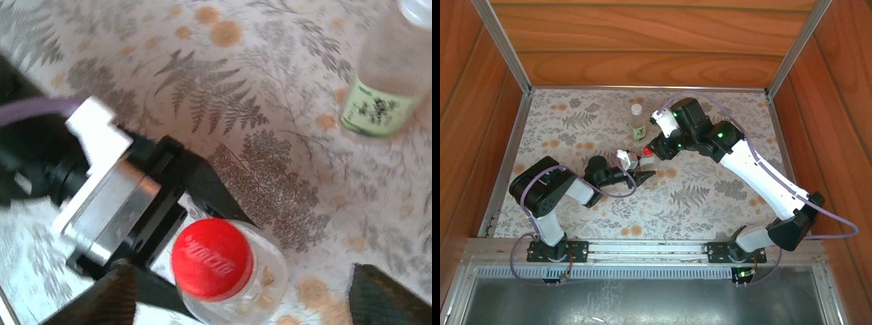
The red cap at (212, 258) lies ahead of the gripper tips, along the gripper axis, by 3.0 cm.
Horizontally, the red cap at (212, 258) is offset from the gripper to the left.
